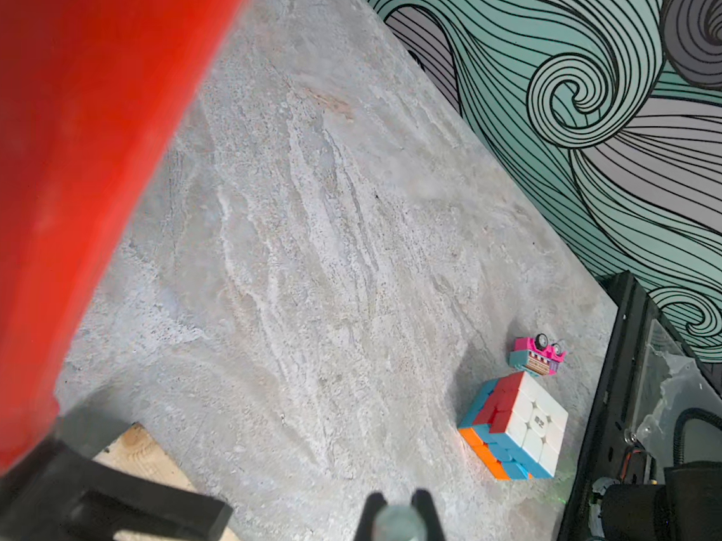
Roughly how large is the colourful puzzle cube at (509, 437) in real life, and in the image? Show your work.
True size ≈ 7.4 cm
Edges: (484, 461), (553, 398)
Size in pixels = √((553 - 484)² + (461 - 398)²) = 93 px
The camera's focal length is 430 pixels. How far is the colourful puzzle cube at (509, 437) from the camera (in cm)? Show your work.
Depth = focal length × true size / size in pixels = 430 × 7.4 / 93 = 34.2 cm
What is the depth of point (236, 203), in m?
0.32
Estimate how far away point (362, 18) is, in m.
0.46
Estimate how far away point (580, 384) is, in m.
0.46
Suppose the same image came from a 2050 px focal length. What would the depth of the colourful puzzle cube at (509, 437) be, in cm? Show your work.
Depth = focal length × true size / size in pixels = 2050 × 7.4 / 93 = 163.1 cm
